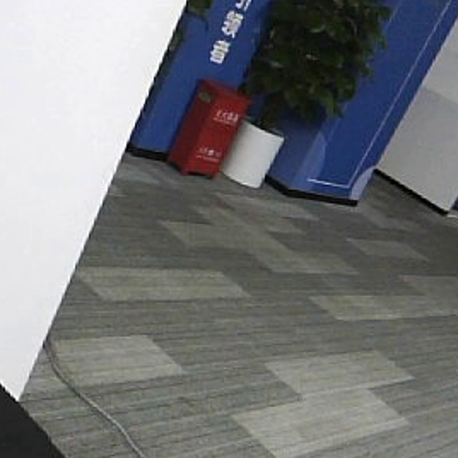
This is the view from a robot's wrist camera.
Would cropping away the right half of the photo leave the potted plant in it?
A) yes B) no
B
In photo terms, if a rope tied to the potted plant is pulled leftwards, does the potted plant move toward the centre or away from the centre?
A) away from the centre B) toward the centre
B
